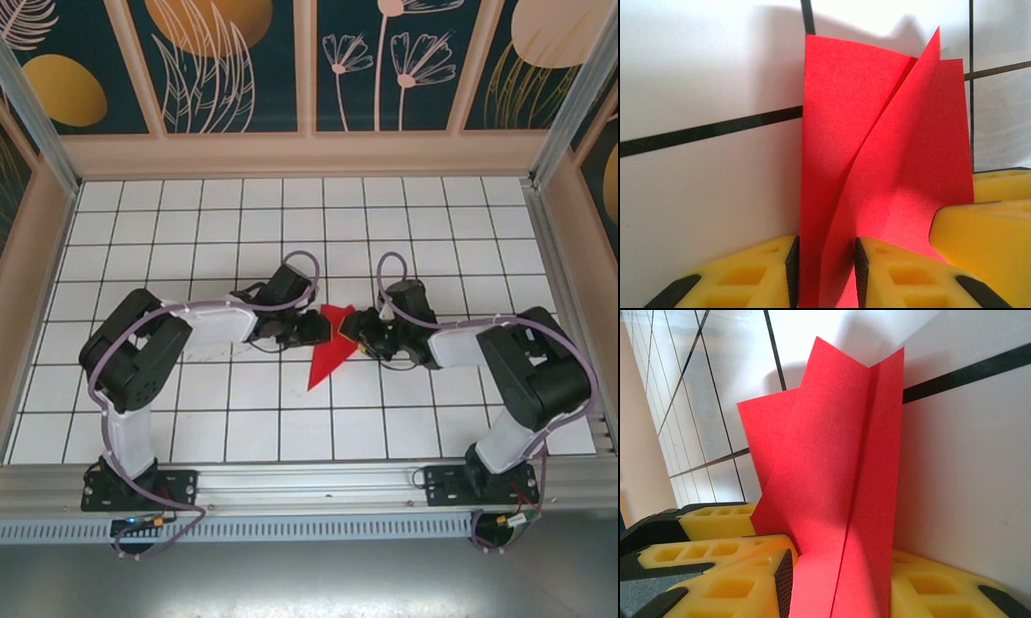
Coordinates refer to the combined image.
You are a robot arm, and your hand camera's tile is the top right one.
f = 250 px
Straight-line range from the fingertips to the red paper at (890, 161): 4 centimeters.
